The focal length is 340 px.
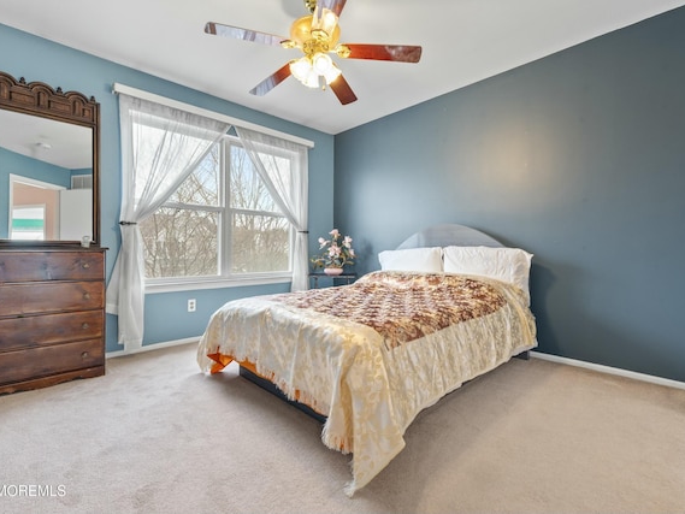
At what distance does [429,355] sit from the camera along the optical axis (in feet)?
5.82

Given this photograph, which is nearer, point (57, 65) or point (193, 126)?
point (57, 65)

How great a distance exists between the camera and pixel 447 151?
3.69 meters

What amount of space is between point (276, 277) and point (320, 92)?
2.19 meters

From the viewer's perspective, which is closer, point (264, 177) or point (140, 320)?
point (140, 320)

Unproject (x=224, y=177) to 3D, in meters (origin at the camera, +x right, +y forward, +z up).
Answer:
(-1.33, 3.74, 0.89)

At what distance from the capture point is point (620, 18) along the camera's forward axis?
2522 mm

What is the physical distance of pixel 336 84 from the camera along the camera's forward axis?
2.47 m

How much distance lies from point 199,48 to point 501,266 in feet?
10.3

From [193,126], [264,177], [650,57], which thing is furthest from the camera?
[264,177]

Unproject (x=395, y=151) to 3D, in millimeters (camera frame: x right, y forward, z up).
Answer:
(642, 4159, 1302)

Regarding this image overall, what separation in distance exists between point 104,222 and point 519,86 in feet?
12.9

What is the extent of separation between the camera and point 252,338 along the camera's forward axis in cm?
213

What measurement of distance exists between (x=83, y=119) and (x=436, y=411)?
345cm

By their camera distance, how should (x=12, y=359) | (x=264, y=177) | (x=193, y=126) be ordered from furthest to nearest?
1. (x=264, y=177)
2. (x=193, y=126)
3. (x=12, y=359)

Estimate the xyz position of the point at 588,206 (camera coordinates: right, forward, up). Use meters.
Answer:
(1.99, 2.81, 0.41)

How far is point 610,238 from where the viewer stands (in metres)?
2.70

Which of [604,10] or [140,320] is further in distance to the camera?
[140,320]

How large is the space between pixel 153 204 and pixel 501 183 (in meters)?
3.32

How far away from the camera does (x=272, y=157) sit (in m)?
4.13

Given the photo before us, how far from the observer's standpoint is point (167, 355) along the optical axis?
301 centimetres

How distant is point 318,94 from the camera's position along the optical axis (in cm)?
357

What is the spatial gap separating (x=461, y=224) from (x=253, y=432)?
2.78 metres
